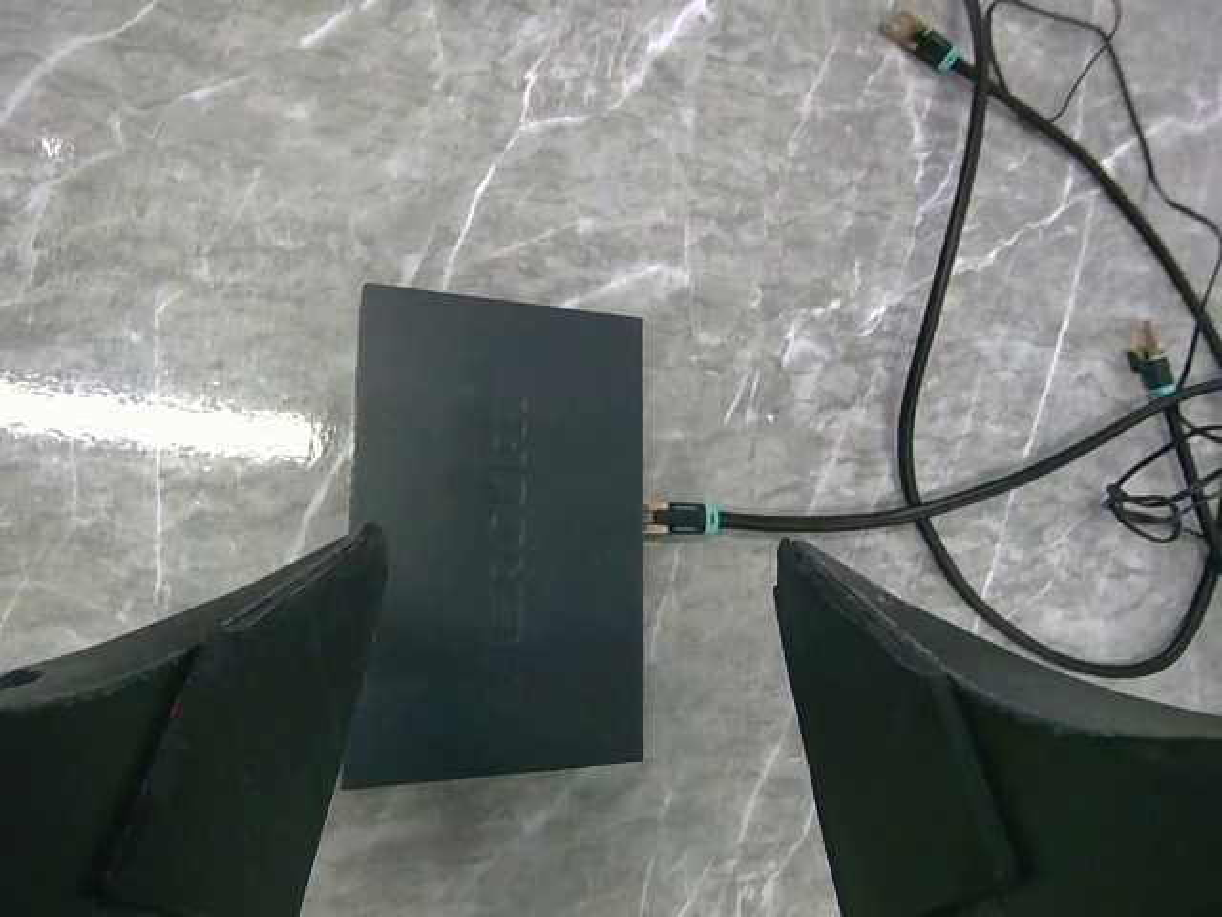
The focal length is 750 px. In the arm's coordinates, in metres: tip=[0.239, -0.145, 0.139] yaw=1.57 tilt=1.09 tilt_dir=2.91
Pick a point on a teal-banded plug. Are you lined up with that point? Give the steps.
Teal-banded plug: at (663, 516)
Where the gripper would land if lowered vertically: (464, 564)
Gap right in the picture ≈ 0.075 m
Gap up in the picture ≈ 0.019 m
Picture right, in the arm's axes = (cos(yaw), sin(yaw)) = (cos(1.57), sin(1.57)) = (0.001, 1.000)
Picture up, in the arm's axes = (-sin(yaw), cos(yaw)) = (-1.000, 0.001)
Move = gap right * picture right + gap up * picture up = 0.075 * (0.001, 1.000) + 0.019 * (-1.000, 0.001) = (-0.019, 0.075) m
New position = tip + move = (0.239, -0.145) + (-0.019, 0.075) = (0.220, -0.070) m
Distance to move = sqrt((-0.019)^2 + 0.075^2) = 0.077 m
Lined up (within 0.02 m)? 0.077 >= 0.02, so no
